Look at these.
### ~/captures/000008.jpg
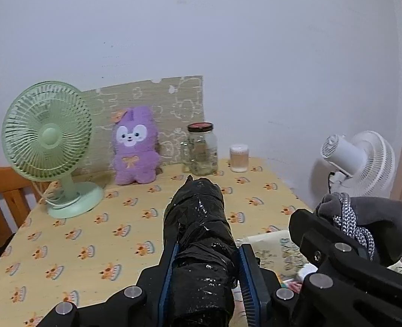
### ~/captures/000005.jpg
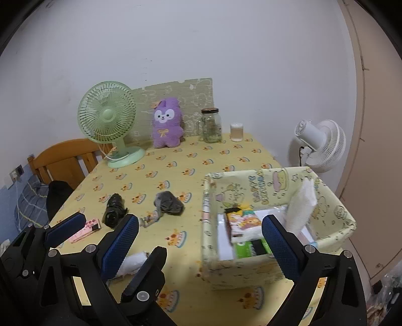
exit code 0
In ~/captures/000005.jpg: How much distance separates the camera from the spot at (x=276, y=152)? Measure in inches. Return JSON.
{"answer_in": 31.5}

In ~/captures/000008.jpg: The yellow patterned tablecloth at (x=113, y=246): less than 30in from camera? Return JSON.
{"answer": true}

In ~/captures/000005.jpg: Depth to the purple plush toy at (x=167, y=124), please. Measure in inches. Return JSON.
{"answer_in": 23.9}

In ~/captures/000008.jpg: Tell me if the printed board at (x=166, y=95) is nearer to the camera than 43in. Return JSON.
{"answer": true}

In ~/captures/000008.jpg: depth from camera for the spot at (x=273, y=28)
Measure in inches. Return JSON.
{"answer_in": 25.8}

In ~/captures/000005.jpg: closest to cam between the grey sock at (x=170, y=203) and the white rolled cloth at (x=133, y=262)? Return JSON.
{"answer": "white rolled cloth"}

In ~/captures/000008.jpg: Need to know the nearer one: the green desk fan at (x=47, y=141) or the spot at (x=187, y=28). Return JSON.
{"answer": "green desk fan at (x=47, y=141)"}

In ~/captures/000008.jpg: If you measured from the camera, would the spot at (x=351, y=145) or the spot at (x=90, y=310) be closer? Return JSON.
{"answer": "spot at (x=90, y=310)"}

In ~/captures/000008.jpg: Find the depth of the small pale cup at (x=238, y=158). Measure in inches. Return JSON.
{"answer_in": 25.9}

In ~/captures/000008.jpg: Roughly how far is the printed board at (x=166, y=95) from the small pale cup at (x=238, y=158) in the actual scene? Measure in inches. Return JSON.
{"answer_in": 11.4}

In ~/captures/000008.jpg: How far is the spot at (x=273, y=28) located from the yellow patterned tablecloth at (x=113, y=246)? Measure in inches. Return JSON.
{"answer_in": 30.5}

